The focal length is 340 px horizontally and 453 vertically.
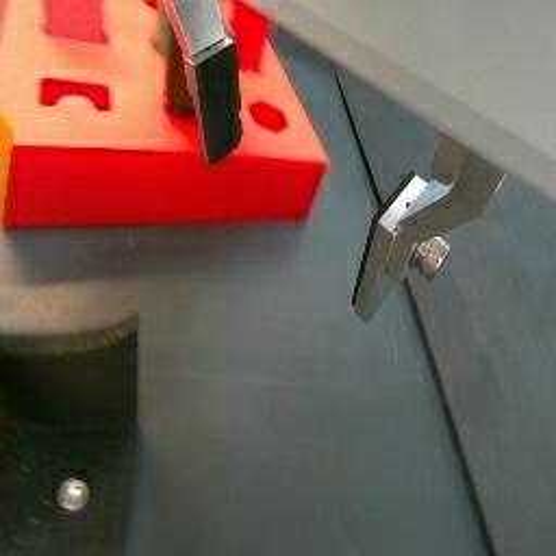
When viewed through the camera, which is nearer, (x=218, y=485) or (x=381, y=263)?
(x=381, y=263)

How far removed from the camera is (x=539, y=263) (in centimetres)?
24.6

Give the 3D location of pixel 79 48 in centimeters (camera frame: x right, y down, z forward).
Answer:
(-14.4, -12.9, 25.1)

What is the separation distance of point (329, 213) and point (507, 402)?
181 millimetres

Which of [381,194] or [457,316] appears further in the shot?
[381,194]

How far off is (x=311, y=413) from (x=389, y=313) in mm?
109

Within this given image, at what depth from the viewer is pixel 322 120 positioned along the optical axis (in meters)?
0.420

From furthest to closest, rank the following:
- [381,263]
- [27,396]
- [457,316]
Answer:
[457,316] > [27,396] > [381,263]

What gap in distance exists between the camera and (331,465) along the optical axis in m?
0.202

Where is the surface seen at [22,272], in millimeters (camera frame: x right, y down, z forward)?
(-151, -2, 204)

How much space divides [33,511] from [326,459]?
0.485 feet

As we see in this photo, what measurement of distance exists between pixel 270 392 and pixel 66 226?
16.2 cm

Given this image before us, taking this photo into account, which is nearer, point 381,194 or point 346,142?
point 381,194

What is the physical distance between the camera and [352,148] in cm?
40.8

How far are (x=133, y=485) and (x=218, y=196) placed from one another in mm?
157

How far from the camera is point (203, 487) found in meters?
0.175

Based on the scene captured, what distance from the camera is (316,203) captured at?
0.330 meters

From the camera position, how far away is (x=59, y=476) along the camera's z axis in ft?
0.502

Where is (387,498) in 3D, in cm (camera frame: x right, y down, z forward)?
(7.0, 10.0, 20.2)

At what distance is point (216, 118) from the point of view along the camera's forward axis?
0.159m

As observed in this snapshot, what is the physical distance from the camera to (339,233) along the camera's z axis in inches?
12.48

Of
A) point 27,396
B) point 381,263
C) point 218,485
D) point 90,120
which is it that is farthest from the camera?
point 90,120
